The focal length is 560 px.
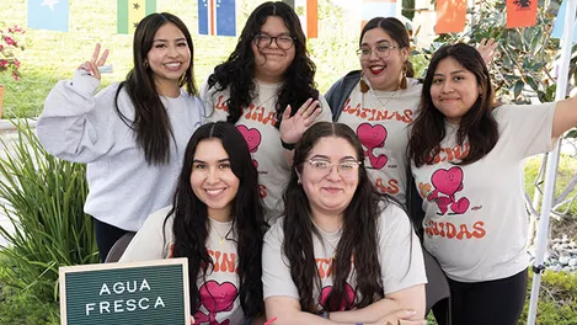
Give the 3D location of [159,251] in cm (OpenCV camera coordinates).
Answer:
(-41, 28, 179)

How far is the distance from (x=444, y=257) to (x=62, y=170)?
2455mm

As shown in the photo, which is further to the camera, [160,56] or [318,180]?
[160,56]

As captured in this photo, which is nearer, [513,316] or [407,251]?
[407,251]

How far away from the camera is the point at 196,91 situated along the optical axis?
2424 millimetres

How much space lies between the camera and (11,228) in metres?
5.85

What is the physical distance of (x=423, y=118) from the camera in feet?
7.07

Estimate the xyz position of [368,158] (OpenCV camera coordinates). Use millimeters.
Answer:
(337, -18, 2338)

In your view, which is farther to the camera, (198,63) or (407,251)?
(198,63)

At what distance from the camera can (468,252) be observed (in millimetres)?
2055

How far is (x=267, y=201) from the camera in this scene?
7.63ft

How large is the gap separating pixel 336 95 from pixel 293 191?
0.84 metres

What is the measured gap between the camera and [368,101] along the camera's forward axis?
2424 millimetres

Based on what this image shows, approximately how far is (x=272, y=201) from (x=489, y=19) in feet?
8.90

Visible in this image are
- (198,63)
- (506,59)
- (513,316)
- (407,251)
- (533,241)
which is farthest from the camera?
(198,63)

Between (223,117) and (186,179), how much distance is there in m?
0.57

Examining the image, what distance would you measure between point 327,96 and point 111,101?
0.99m

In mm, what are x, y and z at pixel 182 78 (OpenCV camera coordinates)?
(-447, -357, 2396)

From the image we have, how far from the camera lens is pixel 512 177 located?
2.04m

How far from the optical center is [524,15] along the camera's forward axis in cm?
263

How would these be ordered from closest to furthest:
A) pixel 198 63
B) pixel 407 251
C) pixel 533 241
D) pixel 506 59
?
1. pixel 407 251
2. pixel 506 59
3. pixel 533 241
4. pixel 198 63

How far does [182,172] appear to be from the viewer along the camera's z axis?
1.84 meters

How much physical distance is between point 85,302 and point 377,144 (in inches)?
53.2
